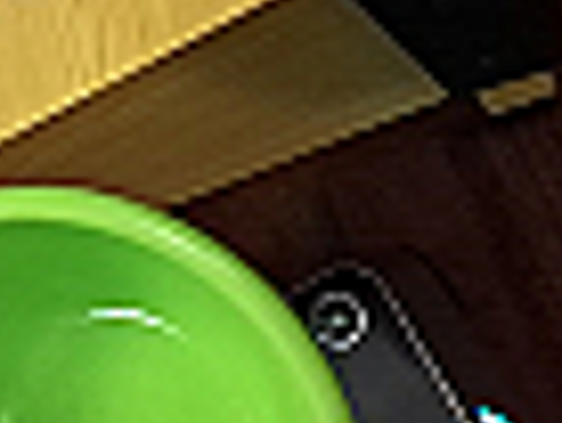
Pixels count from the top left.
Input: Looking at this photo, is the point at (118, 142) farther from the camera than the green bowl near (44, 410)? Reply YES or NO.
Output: YES
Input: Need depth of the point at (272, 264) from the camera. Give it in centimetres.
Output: Approx. 108.3 centimetres
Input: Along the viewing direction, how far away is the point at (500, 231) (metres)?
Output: Approx. 0.944 metres
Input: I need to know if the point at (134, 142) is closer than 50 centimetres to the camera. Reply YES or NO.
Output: YES
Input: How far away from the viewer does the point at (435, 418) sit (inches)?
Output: Approx. 26.2 inches
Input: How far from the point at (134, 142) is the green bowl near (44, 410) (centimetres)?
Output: Approx. 14.4 centimetres
